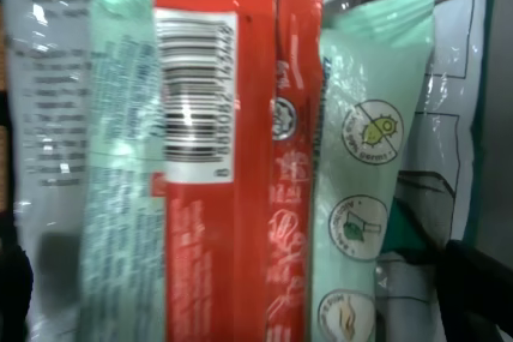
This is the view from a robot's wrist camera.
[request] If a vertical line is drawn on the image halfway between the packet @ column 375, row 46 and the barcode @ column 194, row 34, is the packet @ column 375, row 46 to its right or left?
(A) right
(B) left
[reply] (A) right
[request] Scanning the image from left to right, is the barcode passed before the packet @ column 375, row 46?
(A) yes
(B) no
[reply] (A) yes
